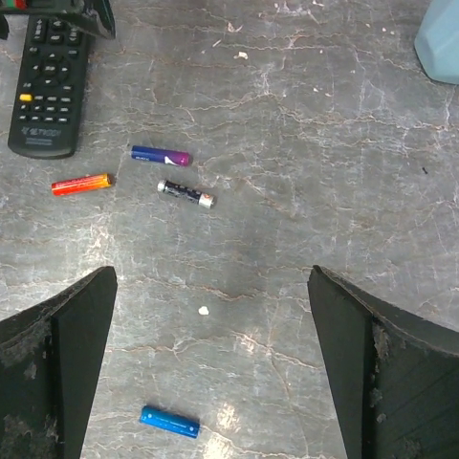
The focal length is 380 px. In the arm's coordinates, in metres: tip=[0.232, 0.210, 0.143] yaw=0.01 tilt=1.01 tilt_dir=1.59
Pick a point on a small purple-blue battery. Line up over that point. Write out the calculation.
Small purple-blue battery: pixel (144, 153)
Where the gripper would land: (213, 276)
Error right in the picture ~ -0.051 m
Error up in the picture ~ 0.093 m
Picture right, in the arm's axes = (cos(yaw), sin(yaw)) = (cos(0.01), sin(0.01)) = (1.000, 0.010)
Picture up, in the arm's axes = (-sin(yaw), cos(yaw)) = (-0.010, 1.000)
Move = error right * picture right + error up * picture up = -0.051 * (1.000, 0.010) + 0.093 * (-0.010, 1.000) = (-0.052, 0.092) m
Goal = tip + move = (0.232, 0.210) + (-0.052, 0.092) = (0.180, 0.302) m
Length of the move = sqrt((-0.052)**2 + 0.092**2) = 0.106 m
Lined up before the move (within 0.02 m)? 0.106 >= 0.02, so no
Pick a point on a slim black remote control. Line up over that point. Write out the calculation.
Slim black remote control: pixel (47, 117)
Where the gripper would land: (213, 276)
Error right in the picture ~ -0.119 m
Error up in the picture ~ 0.115 m
Picture right, in the arm's axes = (cos(yaw), sin(yaw)) = (cos(0.01), sin(0.01)) = (1.000, 0.010)
Picture up, in the arm's axes = (-sin(yaw), cos(yaw)) = (-0.010, 1.000)
Move = error right * picture right + error up * picture up = -0.119 * (1.000, 0.010) + 0.115 * (-0.010, 1.000) = (-0.120, 0.114) m
Goal = tip + move = (0.232, 0.210) + (-0.120, 0.114) = (0.112, 0.324) m
Length of the move = sqrt((-0.120)**2 + 0.114**2) = 0.166 m
Lined up before the move (within 0.02 m)? 0.166 >= 0.02, so no
